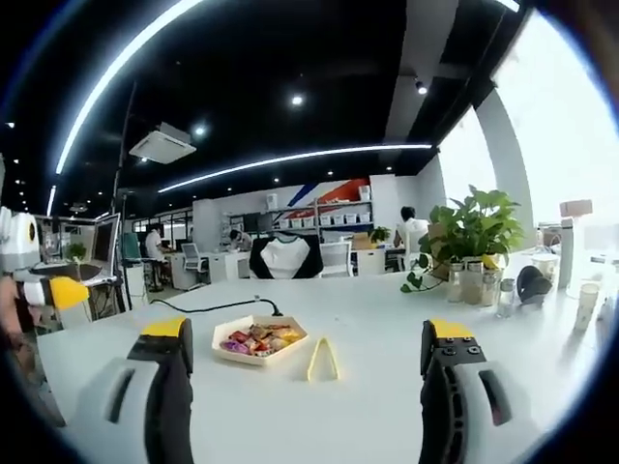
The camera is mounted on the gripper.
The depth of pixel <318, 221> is 16.5 feet.
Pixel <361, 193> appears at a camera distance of 16.1 feet.
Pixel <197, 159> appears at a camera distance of 11.9 feet.
